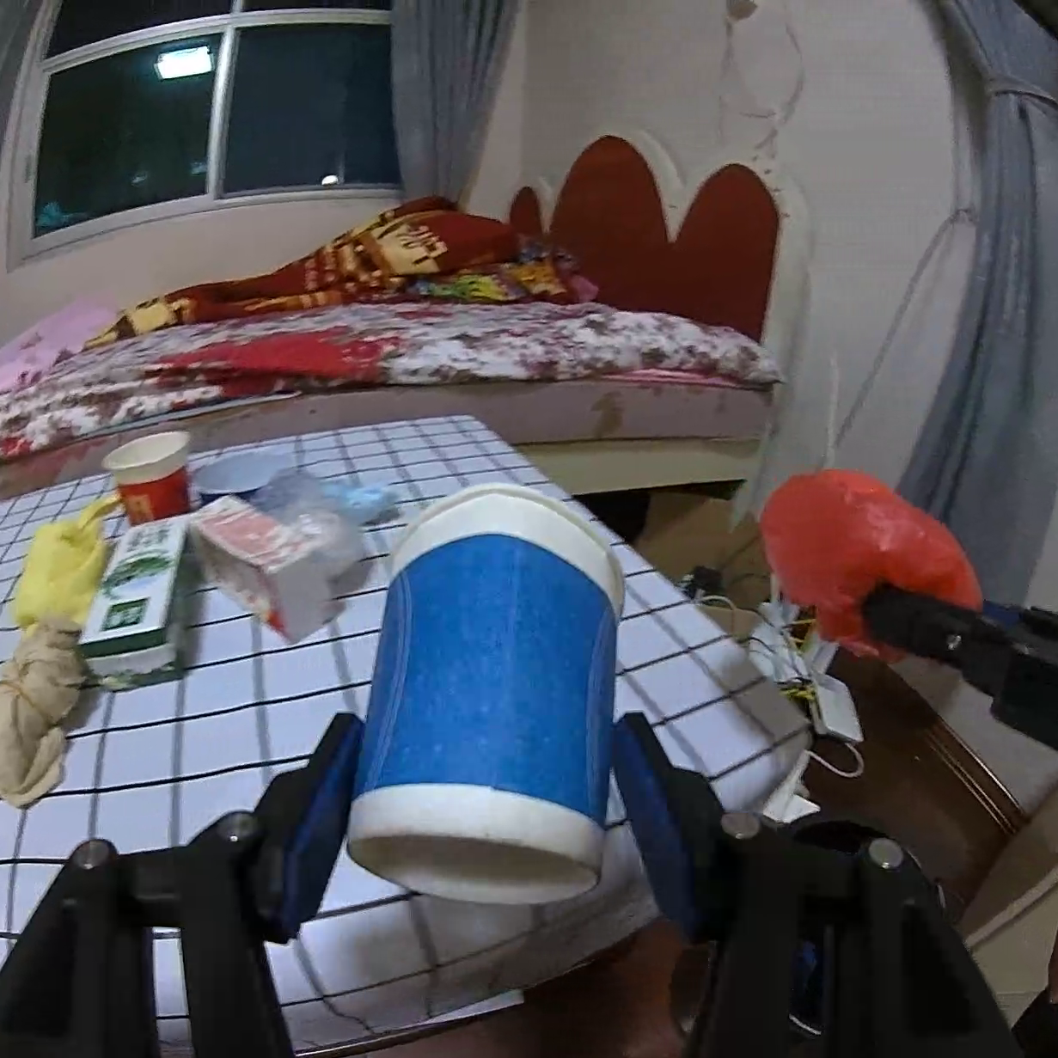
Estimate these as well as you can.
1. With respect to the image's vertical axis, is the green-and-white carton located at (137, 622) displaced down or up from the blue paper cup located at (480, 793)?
up
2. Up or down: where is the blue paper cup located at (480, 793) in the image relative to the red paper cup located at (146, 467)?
down
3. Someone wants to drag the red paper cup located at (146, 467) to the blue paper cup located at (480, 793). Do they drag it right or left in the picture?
right
